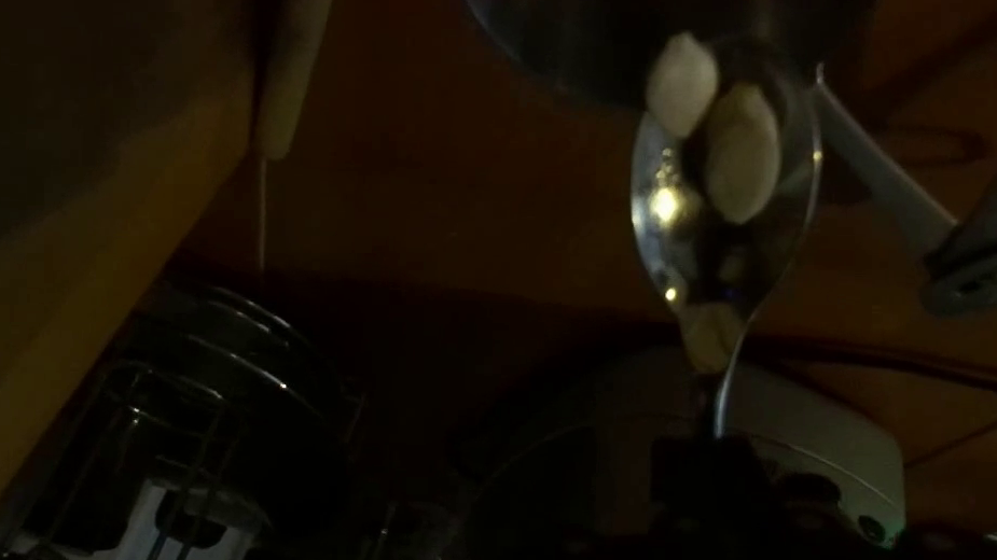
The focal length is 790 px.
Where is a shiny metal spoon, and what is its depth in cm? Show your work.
Location: (717, 262)
Edge pixels: (633, 224), (794, 251)
Span in pixels = sqrt((794 - 633)**2 + (251 - 224)**2) = 163 px
Real span ~ 3.0 cm
Distance from the camera = focal length * real span / span in pixels = 790 * 3.0 / 163 = 14.5 cm
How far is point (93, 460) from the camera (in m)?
0.396
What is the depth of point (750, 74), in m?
0.137
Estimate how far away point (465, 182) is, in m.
0.277
